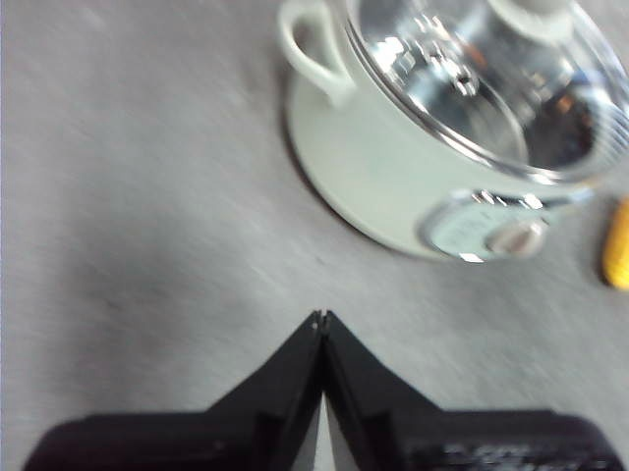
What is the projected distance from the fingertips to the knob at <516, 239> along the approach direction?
17.3 cm
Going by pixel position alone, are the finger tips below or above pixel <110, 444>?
Above
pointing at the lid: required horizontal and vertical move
Right 16.6 cm, up 5.9 cm
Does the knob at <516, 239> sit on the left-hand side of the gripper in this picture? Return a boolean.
False
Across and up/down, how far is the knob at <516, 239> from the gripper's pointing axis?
Right 13.4 cm, down 3.9 cm
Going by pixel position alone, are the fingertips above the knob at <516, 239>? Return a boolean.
False
